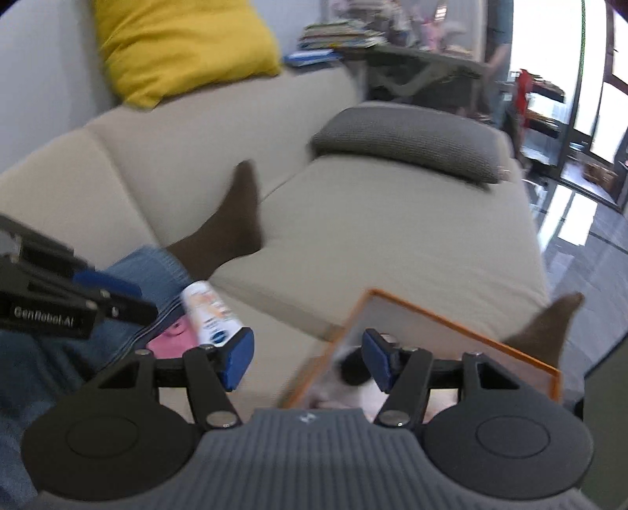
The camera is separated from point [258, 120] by 0.588 meters.
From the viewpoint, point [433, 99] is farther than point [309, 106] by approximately 0.307 meters.
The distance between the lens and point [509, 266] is 0.437 meters.
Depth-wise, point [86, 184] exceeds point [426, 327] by 0.088 meters.
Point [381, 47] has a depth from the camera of 0.864 meters.
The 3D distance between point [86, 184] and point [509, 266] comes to 0.698 meters.
